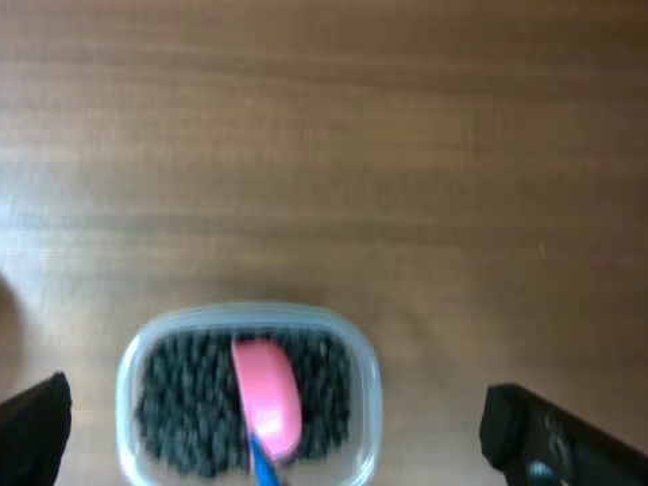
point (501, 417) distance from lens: 9.6 centimeters.
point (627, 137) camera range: 36.1 centimeters.
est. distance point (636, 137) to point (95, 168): 42.2 centimeters.
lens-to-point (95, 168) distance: 32.4 centimeters.
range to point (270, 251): 33.5 centimeters.
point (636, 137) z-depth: 36.2 centimeters.
